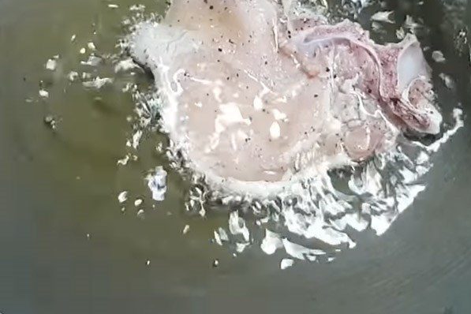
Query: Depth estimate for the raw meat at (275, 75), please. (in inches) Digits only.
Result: 23.1
